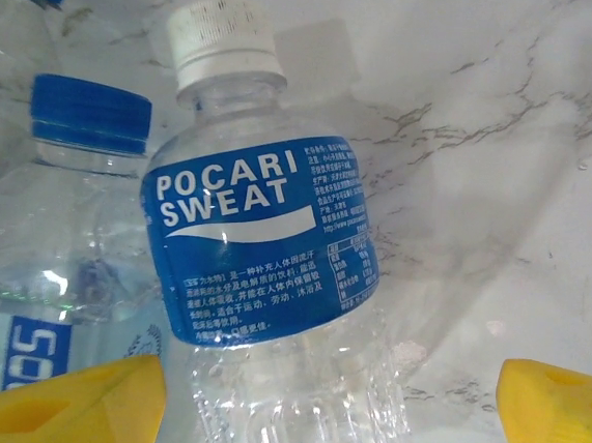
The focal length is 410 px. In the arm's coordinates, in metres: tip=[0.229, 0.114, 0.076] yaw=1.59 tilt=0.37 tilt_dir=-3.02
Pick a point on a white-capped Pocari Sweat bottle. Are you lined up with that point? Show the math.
White-capped Pocari Sweat bottle: pixel (262, 239)
Spot straight below the gripper: (339, 303)
Offset right in the picture ≈ -0.016 m
Offset up in the picture ≈ 0.031 m
Picture right, in the arm's axes = (cos(yaw), sin(yaw)) = (cos(1.59), sin(1.59)) = (-0.019, 1.000)
Picture up, in the arm's axes = (-sin(yaw), cos(yaw)) = (-1.000, -0.019)
Move = offset right × picture right + offset up × picture up = -0.016 × (-0.019, 1.000) + 0.031 × (-1.000, -0.019) = (-0.031, -0.017) m
Target = tip + move = (0.229, 0.114) + (-0.031, -0.017) = (0.198, 0.097) m
Distance to move = √((-0.031)² + (-0.017)²) = 0.035 m
Lined up (within 0.02 m)? 0.035 ≥ 0.02, so no
